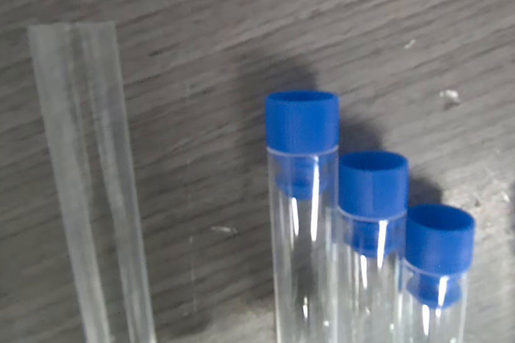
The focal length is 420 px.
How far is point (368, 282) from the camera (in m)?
0.11
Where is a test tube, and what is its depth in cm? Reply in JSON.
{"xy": [302, 112], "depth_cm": 8.2}
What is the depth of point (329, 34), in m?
0.09
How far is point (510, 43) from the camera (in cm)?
9.7
